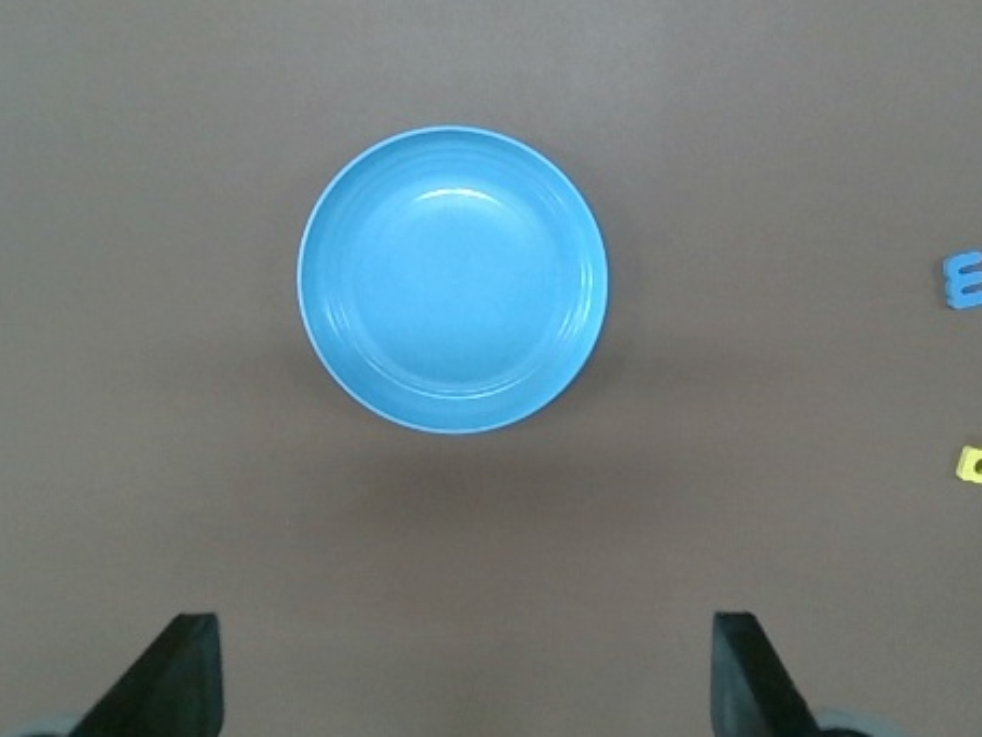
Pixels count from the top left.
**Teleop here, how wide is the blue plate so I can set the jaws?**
19.5 cm

